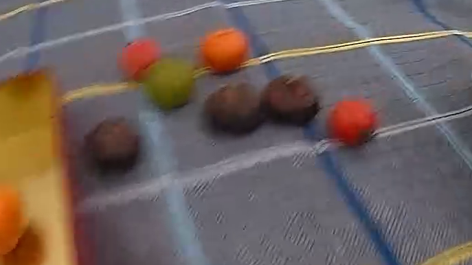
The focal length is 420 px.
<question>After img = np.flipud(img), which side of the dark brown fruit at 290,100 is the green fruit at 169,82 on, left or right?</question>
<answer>left</answer>
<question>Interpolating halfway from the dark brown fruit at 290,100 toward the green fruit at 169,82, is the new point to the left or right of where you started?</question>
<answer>left</answer>
